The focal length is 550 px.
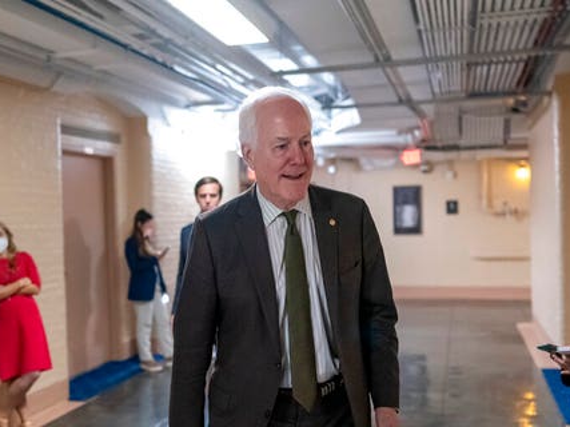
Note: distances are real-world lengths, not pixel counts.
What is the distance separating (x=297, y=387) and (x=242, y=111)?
827 mm

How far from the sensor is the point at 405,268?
11096 mm

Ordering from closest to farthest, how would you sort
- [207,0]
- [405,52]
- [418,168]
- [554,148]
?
1. [207,0]
2. [405,52]
3. [554,148]
4. [418,168]

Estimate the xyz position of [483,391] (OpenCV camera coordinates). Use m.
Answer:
(1.76, 1.58, 4.75)

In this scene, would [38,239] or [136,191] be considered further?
[136,191]

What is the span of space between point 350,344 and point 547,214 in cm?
532

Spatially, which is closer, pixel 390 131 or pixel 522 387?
pixel 522 387

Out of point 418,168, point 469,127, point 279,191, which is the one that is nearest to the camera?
point 279,191

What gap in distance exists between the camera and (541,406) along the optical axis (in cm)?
428

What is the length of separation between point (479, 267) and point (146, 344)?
7093mm

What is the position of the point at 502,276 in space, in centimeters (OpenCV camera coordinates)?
(426, 124, 1047)

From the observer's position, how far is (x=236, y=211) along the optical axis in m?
1.69

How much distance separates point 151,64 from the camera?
4.53 meters

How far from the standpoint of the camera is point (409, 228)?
1105cm

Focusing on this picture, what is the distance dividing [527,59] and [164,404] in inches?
173

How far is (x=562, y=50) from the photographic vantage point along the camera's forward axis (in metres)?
4.01

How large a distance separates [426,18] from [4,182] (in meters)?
3.38

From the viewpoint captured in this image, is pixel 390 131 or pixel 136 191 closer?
pixel 136 191

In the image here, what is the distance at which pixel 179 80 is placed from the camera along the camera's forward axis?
508cm

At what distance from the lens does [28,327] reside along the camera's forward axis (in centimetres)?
420

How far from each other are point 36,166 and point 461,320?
242 inches

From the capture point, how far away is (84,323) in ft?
18.9

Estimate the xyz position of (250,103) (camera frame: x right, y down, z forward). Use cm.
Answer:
(-10, -33, 167)
